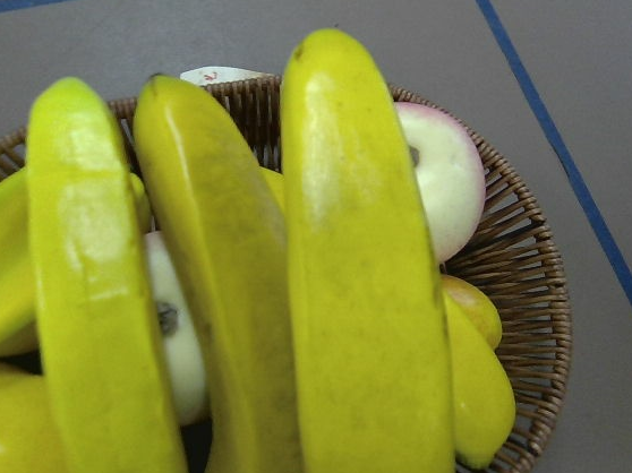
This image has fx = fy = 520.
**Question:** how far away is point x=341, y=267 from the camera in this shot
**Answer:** 0.113 m

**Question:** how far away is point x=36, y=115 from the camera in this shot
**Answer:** 0.170 m

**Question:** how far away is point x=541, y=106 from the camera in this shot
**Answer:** 0.339 m

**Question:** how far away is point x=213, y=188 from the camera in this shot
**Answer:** 0.172 m

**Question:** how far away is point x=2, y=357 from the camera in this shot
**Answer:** 0.202 m

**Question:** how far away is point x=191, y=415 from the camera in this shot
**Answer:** 0.187 m

